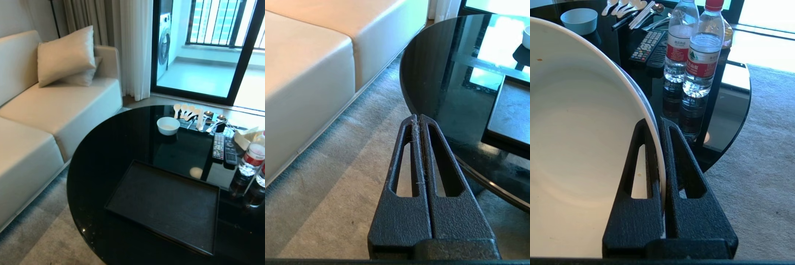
Question: So how much further back is the surface at column 772, row 31 than the surface at column 671, row 69, then?
(a) 1.894 meters
(b) 1.189 meters
Answer: b

Question: distance camera the surface at column 692, row 91
(a) 0.550 meters
(b) 0.345 meters
Answer: a

Question: which is deeper the surface at column 767, row 15 or the surface at column 758, row 200
(a) the surface at column 767, row 15
(b) the surface at column 758, row 200
Answer: a

Question: Along the optical axis, what's the offset from the surface at column 714, row 14 to the surface at column 615, row 14?
(a) 0.408 meters
(b) 0.158 meters
(c) 0.254 meters
(d) 0.655 meters
Answer: a

Question: How much distance lies between the surface at column 692, row 91 and the surface at column 714, row 14, point to point?
(a) 0.319 meters
(b) 0.167 meters
Answer: b

Question: How much is the distance from the surface at column 772, row 31 to the surface at column 671, row 69?
(a) 1.516 meters
(b) 2.770 meters
Answer: a

Question: How far apart, point to point, are the surface at column 758, row 200 and the surface at column 615, row 14?
(a) 1.699 meters
(b) 3.393 meters
(c) 0.851 meters
(d) 0.426 meters
Answer: c

